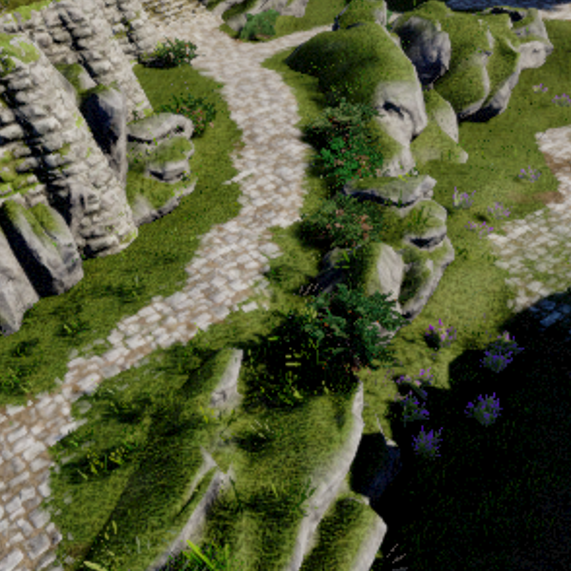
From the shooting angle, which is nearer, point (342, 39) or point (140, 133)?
point (140, 133)

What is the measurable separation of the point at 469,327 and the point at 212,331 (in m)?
6.72

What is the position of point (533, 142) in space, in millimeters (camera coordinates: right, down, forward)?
(8840, -5001, 24043)

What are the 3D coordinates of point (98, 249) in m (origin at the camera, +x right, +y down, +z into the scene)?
(-4.82, -0.86, 15.66)

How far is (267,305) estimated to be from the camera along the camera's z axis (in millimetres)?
13972

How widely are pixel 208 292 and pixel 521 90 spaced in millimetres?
19417

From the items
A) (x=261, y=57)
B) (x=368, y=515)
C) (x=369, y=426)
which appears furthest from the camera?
(x=261, y=57)

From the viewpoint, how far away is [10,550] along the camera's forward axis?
30.1 feet

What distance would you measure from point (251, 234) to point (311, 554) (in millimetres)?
8522

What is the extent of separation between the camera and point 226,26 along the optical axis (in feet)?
99.5

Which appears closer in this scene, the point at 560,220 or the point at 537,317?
the point at 537,317

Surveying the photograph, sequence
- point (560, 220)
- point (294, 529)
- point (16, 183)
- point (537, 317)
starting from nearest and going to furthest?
point (294, 529), point (16, 183), point (537, 317), point (560, 220)

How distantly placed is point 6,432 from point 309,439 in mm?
5775

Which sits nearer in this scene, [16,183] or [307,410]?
[307,410]

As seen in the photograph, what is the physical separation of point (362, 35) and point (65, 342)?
1610 cm

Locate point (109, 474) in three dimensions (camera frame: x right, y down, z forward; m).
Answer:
(-2.99, 3.24, 10.07)

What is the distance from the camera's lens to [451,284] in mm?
16494

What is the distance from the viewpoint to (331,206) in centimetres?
1633

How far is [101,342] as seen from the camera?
13069 mm

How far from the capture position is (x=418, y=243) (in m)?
16.4

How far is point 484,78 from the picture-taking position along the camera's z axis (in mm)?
25545

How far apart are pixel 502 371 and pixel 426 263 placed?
10.2 ft

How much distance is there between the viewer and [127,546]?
835cm
